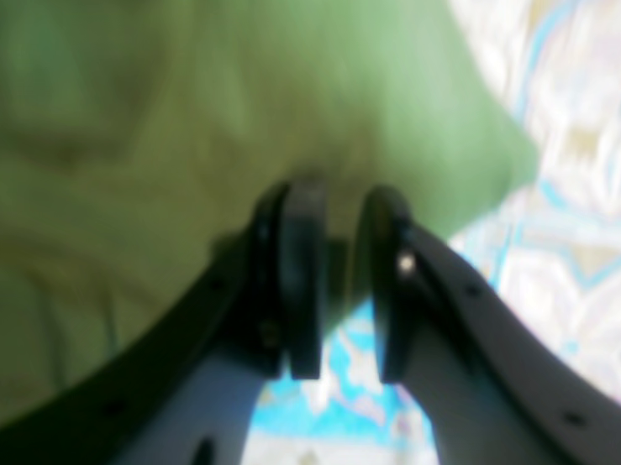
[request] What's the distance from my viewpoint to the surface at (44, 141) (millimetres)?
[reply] About 132 mm.
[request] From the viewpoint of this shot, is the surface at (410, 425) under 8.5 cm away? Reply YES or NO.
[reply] NO
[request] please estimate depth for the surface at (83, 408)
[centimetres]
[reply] Roughly 5.8 cm from the viewpoint.
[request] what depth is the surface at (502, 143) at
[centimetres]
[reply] Looks like 15.2 cm.
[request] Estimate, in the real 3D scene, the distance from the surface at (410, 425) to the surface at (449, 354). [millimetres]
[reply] Estimated: 99 mm.
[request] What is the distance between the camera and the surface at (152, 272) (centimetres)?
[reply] It's roughly 13.7 cm from the lens.
